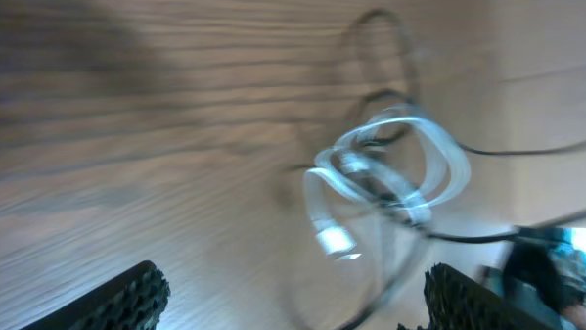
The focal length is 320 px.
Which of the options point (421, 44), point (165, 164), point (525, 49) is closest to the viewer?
point (165, 164)

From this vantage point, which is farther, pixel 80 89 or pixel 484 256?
pixel 484 256

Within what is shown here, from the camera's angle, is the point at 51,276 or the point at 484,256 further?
the point at 484,256

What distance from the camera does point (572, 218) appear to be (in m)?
0.809

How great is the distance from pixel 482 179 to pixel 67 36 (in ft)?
2.317

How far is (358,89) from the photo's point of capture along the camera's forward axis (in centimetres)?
33.3

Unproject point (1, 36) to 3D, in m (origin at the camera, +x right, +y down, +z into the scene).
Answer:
(-0.125, -0.055, 0.138)

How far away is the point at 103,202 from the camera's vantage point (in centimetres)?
16.1

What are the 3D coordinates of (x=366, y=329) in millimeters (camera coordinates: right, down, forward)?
(75, 169, 321)

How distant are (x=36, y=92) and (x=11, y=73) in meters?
0.011

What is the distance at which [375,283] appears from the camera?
0.336 m

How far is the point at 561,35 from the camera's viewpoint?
28.04 inches

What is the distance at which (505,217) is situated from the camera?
0.768m

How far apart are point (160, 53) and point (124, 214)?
0.094 m

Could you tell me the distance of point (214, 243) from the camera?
204 millimetres

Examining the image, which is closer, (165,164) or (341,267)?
(165,164)

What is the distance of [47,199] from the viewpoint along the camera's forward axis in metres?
0.145

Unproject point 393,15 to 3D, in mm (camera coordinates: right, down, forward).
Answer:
(126, -187, 397)

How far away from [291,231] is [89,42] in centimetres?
17.8

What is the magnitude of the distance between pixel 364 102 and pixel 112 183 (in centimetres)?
25.5

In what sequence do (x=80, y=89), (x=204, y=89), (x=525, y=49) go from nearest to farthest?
1. (x=80, y=89)
2. (x=204, y=89)
3. (x=525, y=49)

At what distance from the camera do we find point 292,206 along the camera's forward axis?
25.5cm

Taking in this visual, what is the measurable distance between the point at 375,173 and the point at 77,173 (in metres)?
0.274
